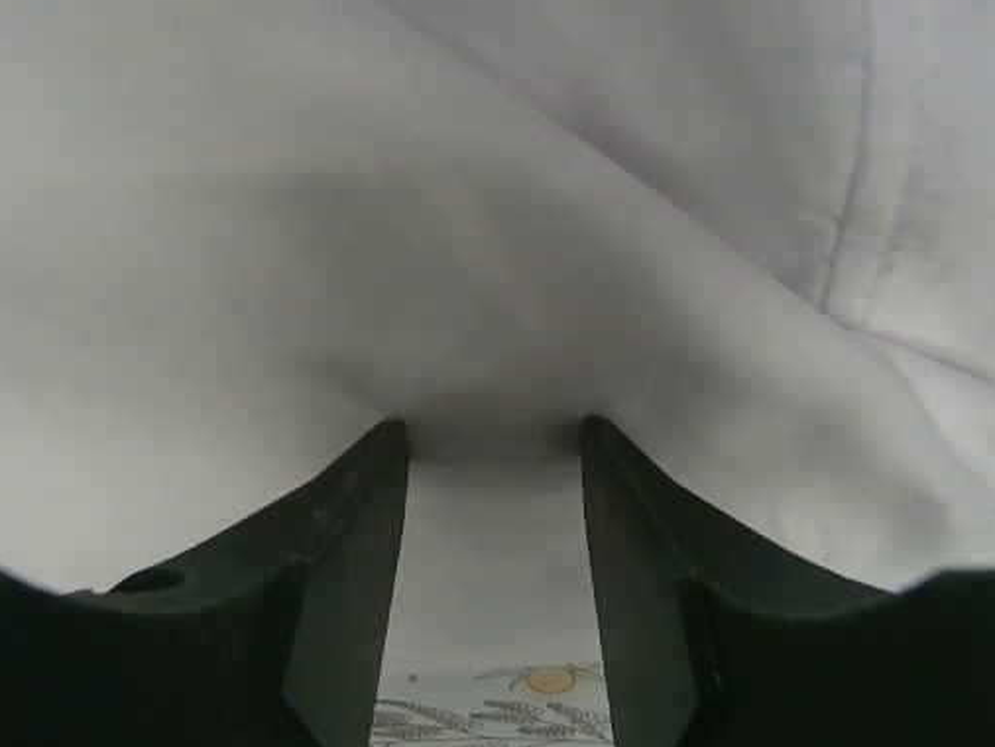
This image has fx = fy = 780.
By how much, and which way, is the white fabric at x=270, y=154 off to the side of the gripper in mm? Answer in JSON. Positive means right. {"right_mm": -36}
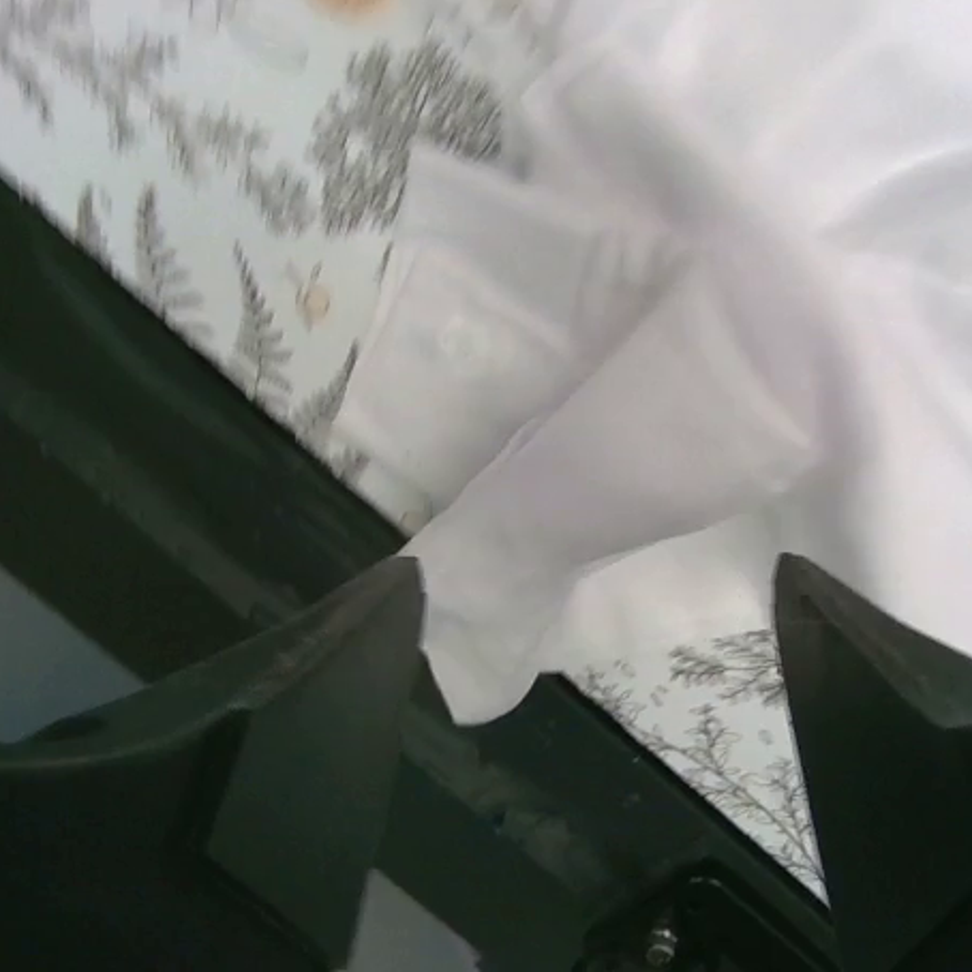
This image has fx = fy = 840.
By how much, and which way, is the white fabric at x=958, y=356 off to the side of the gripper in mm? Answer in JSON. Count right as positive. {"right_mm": 93}
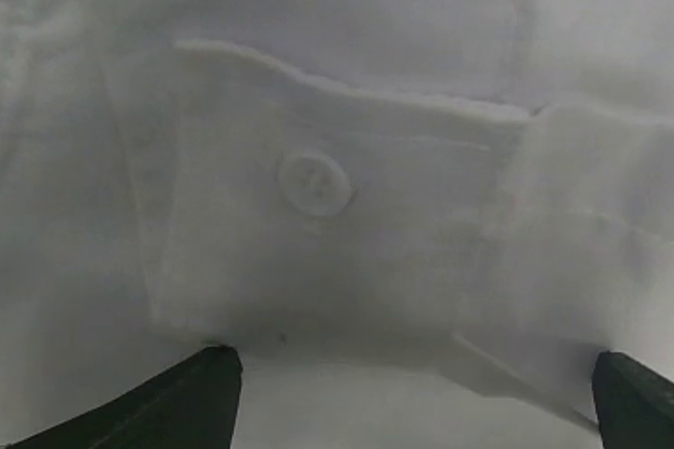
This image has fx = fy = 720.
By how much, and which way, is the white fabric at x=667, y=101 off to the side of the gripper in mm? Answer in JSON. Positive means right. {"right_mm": 43}
